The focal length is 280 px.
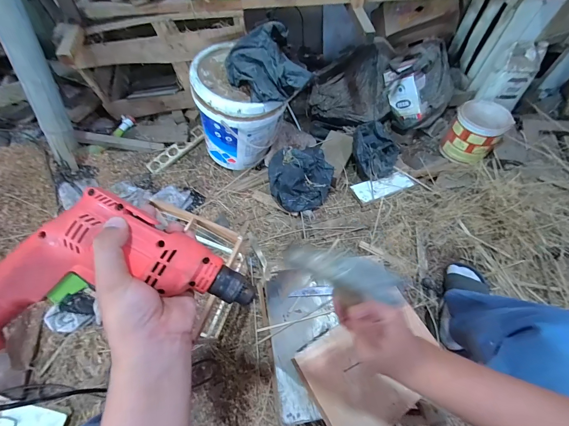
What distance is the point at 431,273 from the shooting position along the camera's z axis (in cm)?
90.8

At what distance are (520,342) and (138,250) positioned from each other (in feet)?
1.694

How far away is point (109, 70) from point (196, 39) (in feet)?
1.544

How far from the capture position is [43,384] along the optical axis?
693 mm

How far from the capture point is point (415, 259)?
892 mm

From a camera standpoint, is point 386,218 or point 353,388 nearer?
point 353,388

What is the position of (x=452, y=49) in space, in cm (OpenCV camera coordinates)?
(78.8, -76.5, 129.5)

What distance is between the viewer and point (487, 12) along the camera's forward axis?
3.556 feet

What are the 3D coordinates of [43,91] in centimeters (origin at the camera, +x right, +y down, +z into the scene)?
(-70.0, -35.4, 80.5)

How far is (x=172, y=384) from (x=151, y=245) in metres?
0.122

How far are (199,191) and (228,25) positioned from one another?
21.88 inches

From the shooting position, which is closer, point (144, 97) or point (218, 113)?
point (218, 113)

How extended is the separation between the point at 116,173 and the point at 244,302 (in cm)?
97.7

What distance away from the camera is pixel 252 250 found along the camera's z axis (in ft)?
2.811

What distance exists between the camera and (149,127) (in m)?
1.162

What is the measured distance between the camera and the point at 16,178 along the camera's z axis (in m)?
0.901

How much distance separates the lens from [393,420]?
513mm

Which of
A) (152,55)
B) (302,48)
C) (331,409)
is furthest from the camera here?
(302,48)

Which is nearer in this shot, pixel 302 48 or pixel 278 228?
pixel 278 228

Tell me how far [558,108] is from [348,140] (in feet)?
2.906

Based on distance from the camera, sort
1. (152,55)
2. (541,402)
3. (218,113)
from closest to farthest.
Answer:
(541,402)
(218,113)
(152,55)

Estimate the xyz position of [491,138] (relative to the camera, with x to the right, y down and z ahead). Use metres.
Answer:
(0.745, -0.269, 0.997)

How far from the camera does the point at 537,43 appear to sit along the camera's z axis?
105.3 cm
